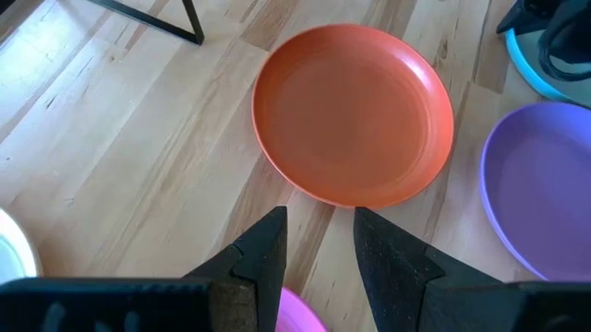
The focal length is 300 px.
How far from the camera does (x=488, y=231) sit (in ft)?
0.971

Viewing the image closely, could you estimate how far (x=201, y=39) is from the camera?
329 mm

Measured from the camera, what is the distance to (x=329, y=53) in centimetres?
32.9

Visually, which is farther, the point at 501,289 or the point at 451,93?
the point at 451,93

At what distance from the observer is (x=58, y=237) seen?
0.258 meters

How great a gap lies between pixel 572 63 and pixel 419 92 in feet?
0.462

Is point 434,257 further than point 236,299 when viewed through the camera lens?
Yes

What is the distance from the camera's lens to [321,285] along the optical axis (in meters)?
0.267

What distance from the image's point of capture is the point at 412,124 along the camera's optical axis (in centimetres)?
31.5

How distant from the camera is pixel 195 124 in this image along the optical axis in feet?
0.994

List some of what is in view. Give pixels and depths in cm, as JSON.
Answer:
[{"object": "orange plate", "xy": [354, 114], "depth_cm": 31.5}]

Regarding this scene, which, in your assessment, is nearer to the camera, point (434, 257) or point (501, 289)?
point (501, 289)

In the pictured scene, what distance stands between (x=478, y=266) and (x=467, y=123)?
154 millimetres

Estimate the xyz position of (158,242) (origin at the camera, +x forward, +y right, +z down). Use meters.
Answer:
(0.265, -0.124, 0.066)

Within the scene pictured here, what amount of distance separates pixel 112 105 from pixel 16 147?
0.300 feet

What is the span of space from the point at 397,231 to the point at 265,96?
0.238 m

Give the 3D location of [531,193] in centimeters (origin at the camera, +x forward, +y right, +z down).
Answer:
(30.9, 24.5, 2.6)

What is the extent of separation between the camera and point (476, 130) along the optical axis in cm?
33.1
